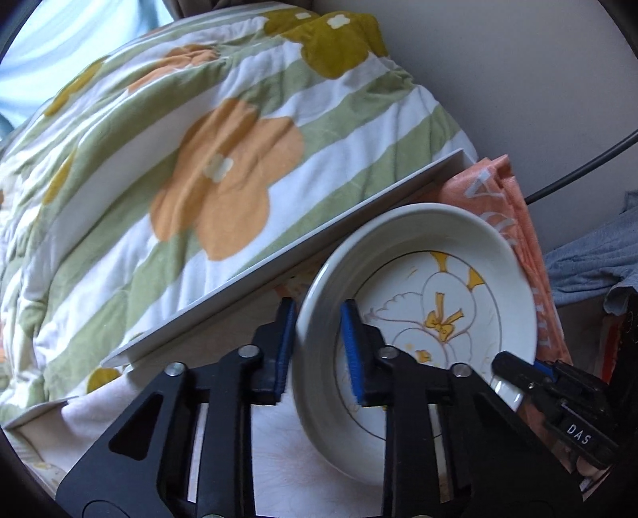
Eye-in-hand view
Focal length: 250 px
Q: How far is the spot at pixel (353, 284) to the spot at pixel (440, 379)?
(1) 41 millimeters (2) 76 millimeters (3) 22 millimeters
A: (2)
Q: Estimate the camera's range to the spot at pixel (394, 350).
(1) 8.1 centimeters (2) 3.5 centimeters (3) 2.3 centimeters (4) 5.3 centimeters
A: (1)
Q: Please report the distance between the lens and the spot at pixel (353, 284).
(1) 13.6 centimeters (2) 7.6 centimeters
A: (1)
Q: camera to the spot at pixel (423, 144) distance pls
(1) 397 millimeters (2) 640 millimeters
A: (1)
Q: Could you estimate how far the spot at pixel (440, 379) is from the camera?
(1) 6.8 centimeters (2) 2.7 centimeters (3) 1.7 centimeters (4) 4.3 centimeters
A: (1)
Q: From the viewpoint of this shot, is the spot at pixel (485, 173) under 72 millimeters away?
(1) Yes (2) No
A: (2)
